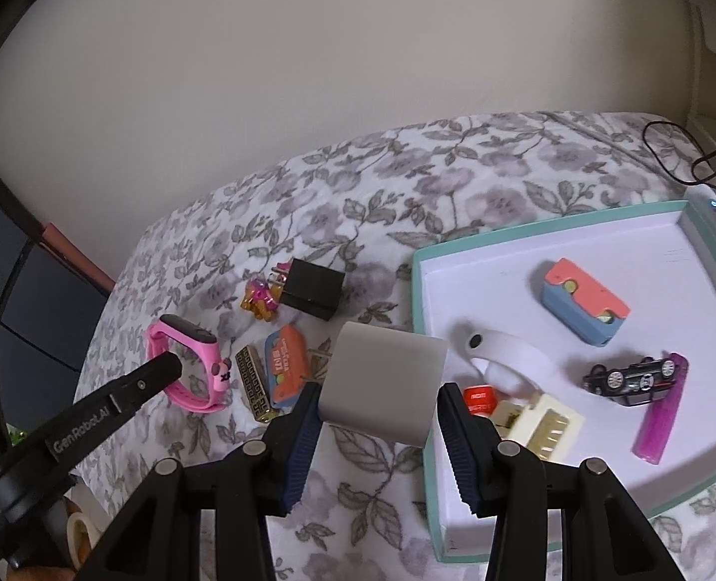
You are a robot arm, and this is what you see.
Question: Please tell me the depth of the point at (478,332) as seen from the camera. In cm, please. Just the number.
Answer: 17.9

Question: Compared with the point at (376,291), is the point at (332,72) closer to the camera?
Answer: no

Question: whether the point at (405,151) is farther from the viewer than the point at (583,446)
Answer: yes

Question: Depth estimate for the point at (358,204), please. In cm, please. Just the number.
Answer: 35.6

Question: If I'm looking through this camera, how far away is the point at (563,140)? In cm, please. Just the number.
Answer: 28.4

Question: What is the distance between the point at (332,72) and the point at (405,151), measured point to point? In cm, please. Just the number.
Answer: 18.3

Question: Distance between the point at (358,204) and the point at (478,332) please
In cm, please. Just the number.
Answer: 23.1

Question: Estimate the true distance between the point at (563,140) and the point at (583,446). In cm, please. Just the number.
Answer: 34.3

